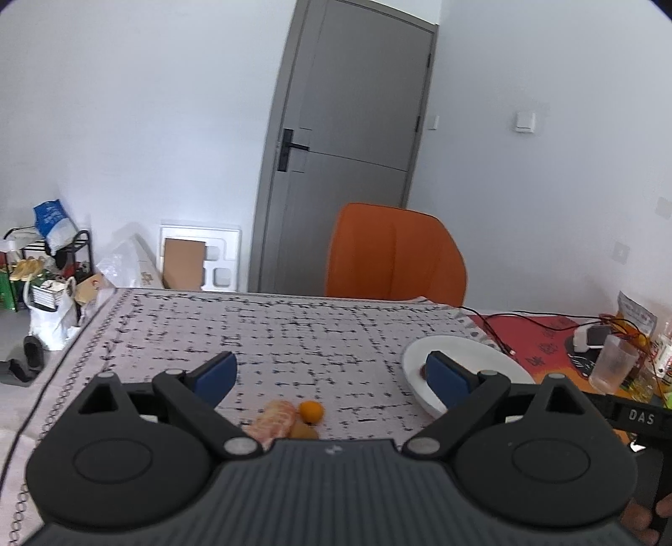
the spot at pixel 415,179 observed depth	176 cm.
the spot at pixel 244,30 observed depth	122 cm.
the spot at pixel 241,327 observed depth	44 cm.
the spot at pixel 372,165 observed depth	171 cm.
the spot at pixel 187,249 observed depth	156 cm.
the spot at pixel 332,418 observed depth	31 cm.
the spot at pixel 447,98 range from camera	142 cm.
3D dist the spot at pixel 187,249 to the spot at pixel 241,327	132 cm.
